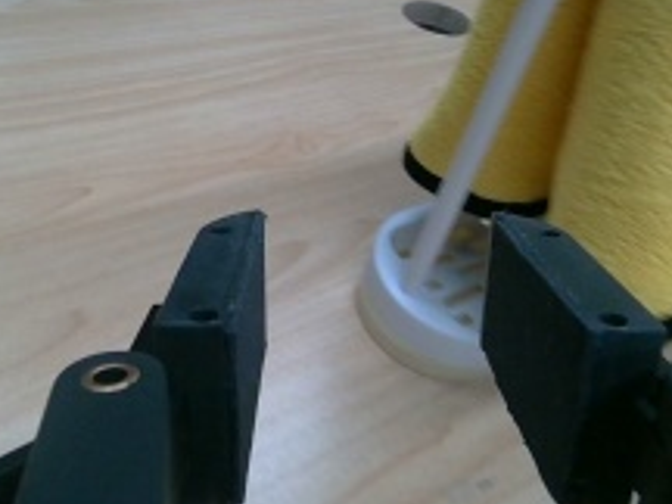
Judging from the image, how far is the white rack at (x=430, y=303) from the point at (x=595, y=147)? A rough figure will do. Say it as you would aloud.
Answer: Three inches
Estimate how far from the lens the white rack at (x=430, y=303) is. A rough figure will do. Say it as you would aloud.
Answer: Nine inches
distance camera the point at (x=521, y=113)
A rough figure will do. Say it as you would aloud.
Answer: Eight inches
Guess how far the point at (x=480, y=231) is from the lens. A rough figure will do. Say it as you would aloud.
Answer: Eleven inches
